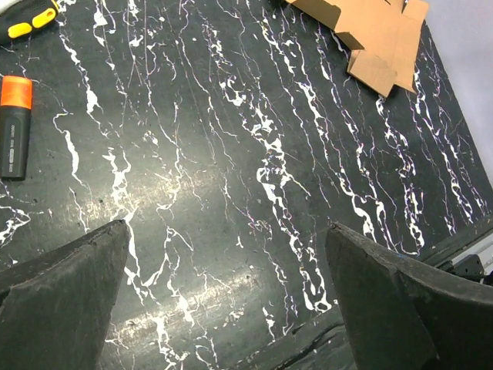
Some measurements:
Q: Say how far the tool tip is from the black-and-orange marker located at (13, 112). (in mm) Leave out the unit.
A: 299
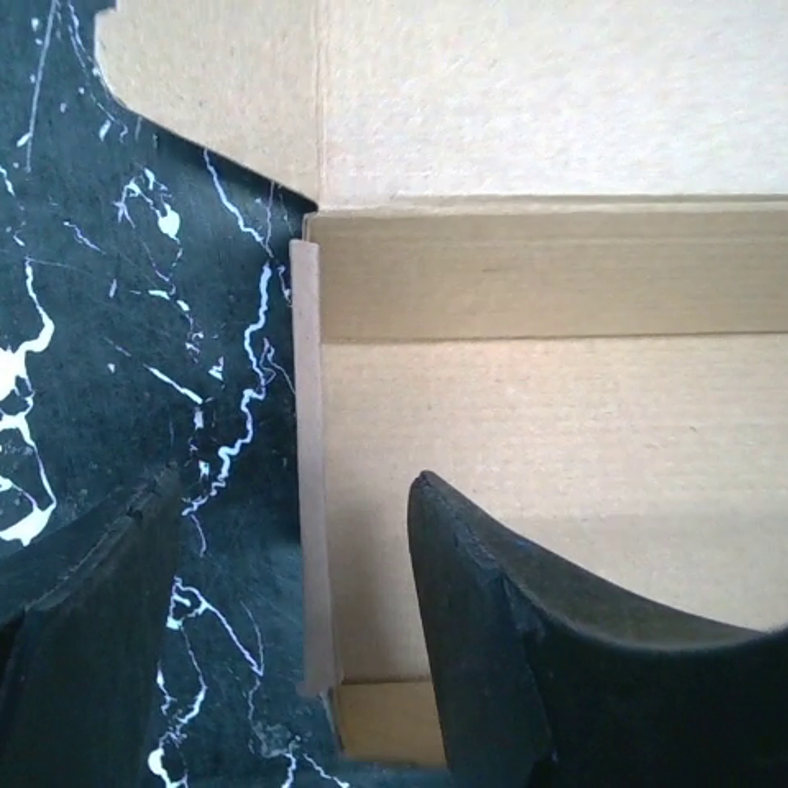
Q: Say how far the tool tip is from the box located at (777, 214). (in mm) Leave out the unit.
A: 117
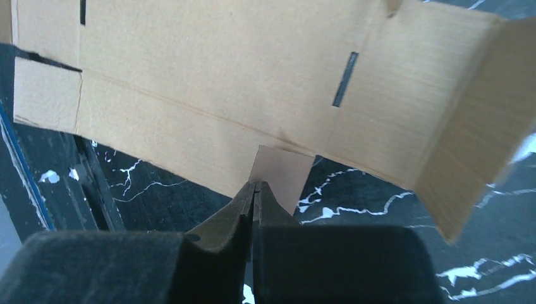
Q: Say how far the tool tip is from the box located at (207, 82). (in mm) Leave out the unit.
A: 79
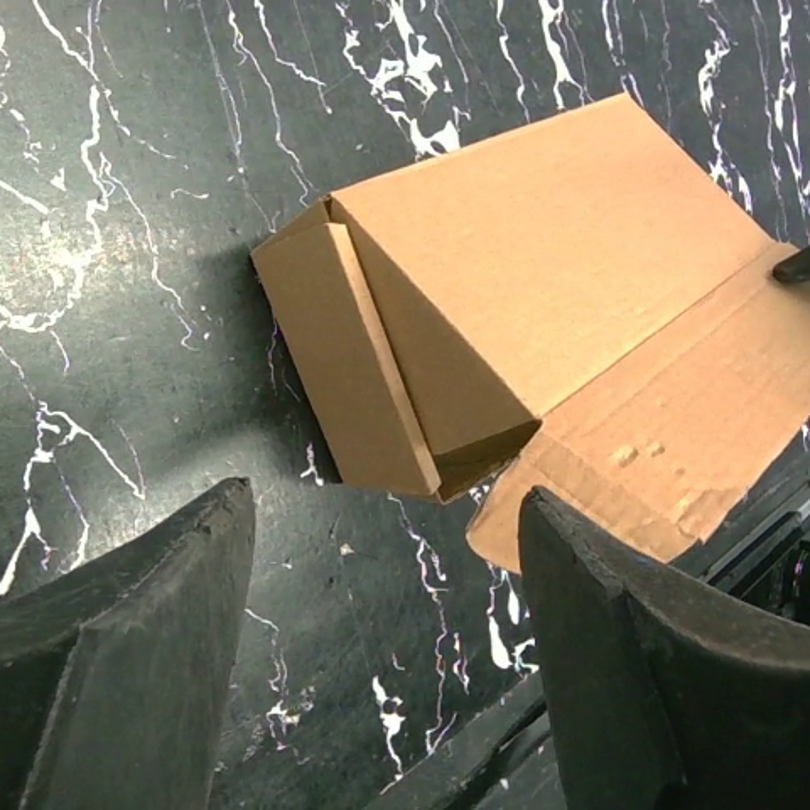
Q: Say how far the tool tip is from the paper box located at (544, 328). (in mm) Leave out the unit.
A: 90
